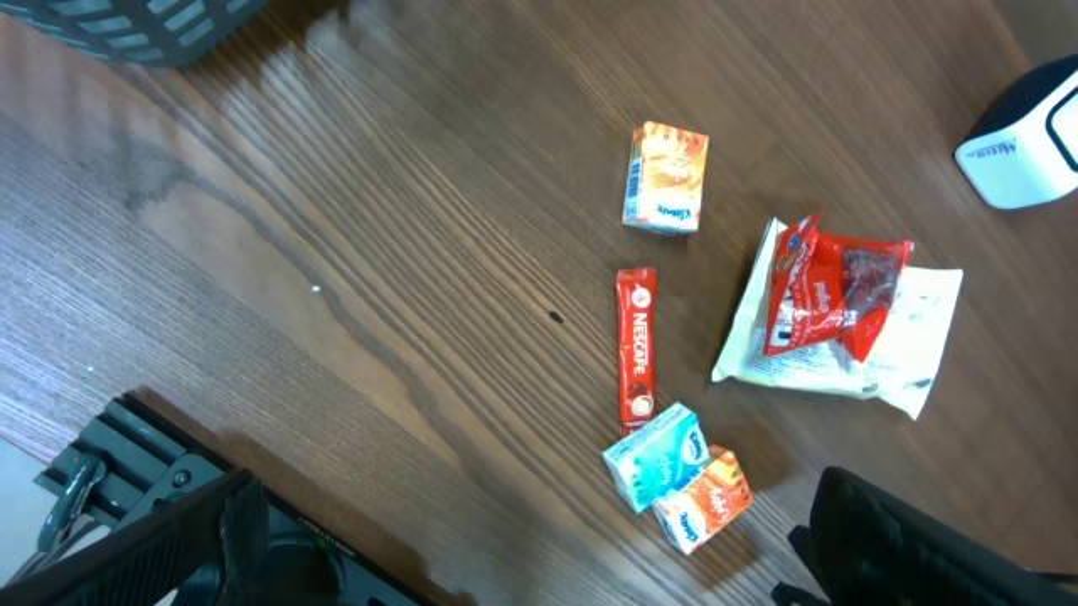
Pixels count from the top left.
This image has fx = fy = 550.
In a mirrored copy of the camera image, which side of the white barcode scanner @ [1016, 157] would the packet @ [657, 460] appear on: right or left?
right
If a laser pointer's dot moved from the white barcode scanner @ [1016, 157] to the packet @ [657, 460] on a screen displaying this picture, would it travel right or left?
left
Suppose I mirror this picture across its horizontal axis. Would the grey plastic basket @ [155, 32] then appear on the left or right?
left
